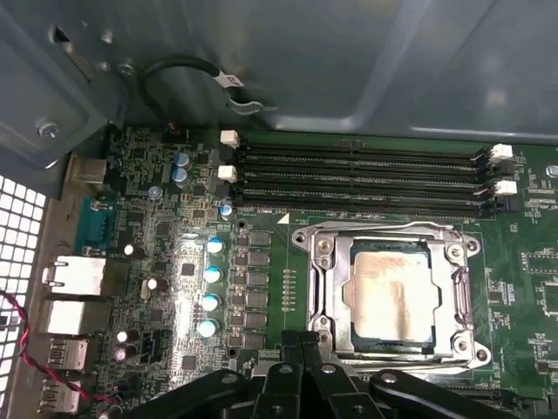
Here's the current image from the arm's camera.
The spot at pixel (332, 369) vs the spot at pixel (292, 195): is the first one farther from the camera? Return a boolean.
false

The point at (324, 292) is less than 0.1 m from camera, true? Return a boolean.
false

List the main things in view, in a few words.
motherboard, processor, memory slots, ports, cables, metal case, gripper

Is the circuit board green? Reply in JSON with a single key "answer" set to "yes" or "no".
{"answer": "yes"}

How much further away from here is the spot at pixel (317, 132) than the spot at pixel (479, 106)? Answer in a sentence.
The depth gap between the spot at pixel (479, 106) and the farther spot at pixel (317, 132) is 0.032 m.

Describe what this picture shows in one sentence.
A black gripper reaches in over a green computer motherboard inside a grey metal case, with a processor in its socket and long black memory slots beside it.

